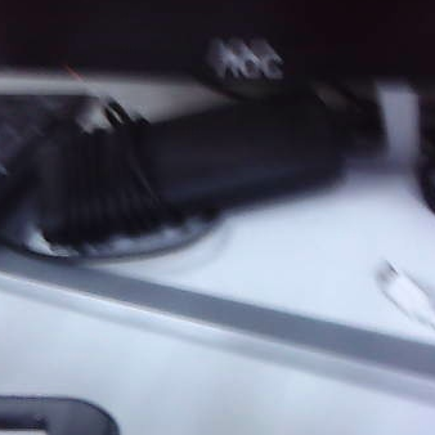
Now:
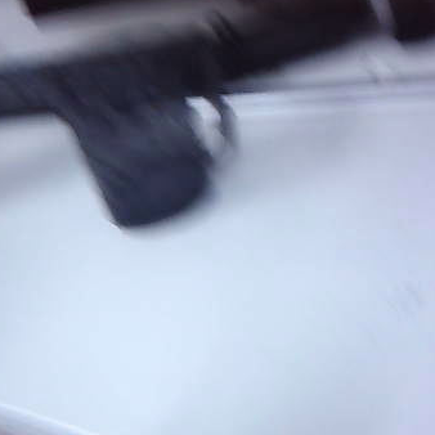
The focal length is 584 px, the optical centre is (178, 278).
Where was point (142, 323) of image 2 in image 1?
out of view
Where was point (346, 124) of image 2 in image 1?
out of view
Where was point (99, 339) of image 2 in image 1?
out of view
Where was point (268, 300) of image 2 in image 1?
out of view
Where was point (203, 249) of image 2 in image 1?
out of view
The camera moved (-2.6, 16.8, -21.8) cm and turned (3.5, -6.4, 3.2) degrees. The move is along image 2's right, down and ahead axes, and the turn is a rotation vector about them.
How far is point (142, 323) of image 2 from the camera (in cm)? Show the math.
In image 1: out of view, so can't triangulate
Depth by eye ≈ 29.6 cm
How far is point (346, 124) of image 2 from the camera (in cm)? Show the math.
In image 1: out of view, so can't triangulate
Depth by eye ≈ 39.5 cm
